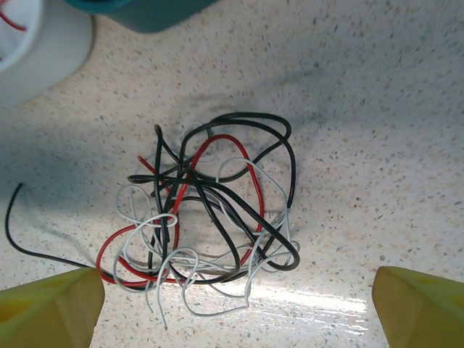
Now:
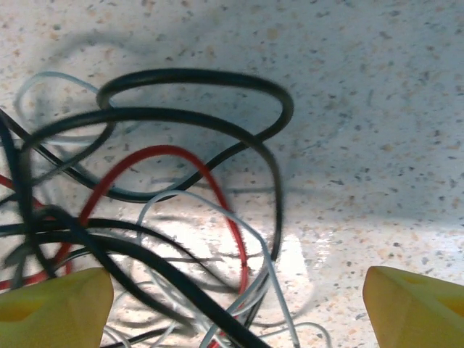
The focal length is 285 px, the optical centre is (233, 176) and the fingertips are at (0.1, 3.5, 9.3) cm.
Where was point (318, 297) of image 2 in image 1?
[311, 234]
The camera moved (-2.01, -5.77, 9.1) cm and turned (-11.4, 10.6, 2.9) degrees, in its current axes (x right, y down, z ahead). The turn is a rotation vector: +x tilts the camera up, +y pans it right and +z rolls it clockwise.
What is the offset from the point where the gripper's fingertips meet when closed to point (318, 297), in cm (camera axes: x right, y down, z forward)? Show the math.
Same point in image 1: (311, 234)
Lens distortion: small
Corrected for the turn = (311, 234) rotated by (11.4, -10.6, -2.9) degrees = (257, 173)
Parallax in y = 173 - 297 = -124 px
Pixels from centre = 173 - 176 = -3 px
Depth = (focal length × move down - pixels from centre × move ahead) / parallax = (285 × (-5.77) - (-3) × 9.1) / (-124) = (-1644.45 - (-27.3)) / (-124) = -1617.15 / (-124) = 13.0 cm
Right of the camera = (x - centre x) × depth / focal length = (318 - 233) × 13.0 / 285 = 3.9 cm
Down from the camera = (y - centre y) × depth / focal length = (297 - 176) × 13.0 / 285 = 5.5 cm
Offset = (right, down, depth) - fingertips = (3.9, 5.5, 13.0) - (0.1, 3.5, 9.3) = (3.8, 2.0, 3.7) cm
Between the fingers? no
